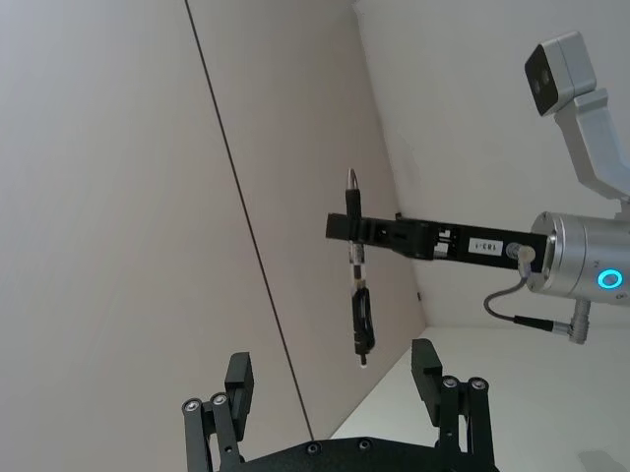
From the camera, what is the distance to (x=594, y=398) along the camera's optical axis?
510 millimetres

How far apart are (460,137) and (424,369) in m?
0.590

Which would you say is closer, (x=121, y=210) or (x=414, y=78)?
(x=121, y=210)

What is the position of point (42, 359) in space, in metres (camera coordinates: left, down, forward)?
(0.217, 0.102, 0.305)

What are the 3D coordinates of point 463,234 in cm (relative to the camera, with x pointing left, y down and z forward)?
(-10.3, 0.3, 27.1)

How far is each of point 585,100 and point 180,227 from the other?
0.374 m

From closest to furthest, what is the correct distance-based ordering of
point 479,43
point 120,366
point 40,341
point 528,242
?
point 528,242 < point 40,341 < point 120,366 < point 479,43

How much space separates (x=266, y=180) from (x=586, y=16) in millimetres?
489

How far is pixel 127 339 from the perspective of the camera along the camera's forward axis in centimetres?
35.6

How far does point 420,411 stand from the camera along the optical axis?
57.1 cm

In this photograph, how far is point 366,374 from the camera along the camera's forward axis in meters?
0.635

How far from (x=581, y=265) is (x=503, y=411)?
1.178 feet

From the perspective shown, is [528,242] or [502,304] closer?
[528,242]

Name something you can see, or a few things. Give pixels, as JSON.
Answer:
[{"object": "black pen", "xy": [358, 295]}]

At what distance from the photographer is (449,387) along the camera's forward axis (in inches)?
5.90

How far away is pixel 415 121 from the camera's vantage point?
28.07 inches

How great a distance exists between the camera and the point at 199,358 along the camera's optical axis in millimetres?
408

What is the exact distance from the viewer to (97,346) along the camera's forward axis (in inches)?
13.23
